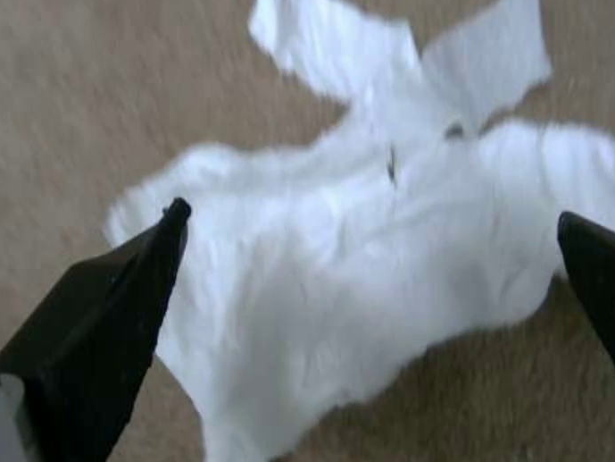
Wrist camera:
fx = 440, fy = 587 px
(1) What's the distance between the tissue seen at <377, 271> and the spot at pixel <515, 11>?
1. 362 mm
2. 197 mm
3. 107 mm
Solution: 3
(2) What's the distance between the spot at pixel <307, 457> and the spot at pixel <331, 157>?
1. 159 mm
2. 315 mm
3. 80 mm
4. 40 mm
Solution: 3
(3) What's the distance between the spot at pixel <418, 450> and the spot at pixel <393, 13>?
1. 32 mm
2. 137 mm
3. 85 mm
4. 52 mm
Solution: 2
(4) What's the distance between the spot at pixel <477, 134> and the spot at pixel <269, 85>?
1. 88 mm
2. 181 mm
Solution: 1
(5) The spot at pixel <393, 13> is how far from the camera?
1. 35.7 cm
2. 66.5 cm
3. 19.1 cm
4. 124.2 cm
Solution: 3
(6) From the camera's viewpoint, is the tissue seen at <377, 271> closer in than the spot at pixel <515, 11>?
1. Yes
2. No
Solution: 1
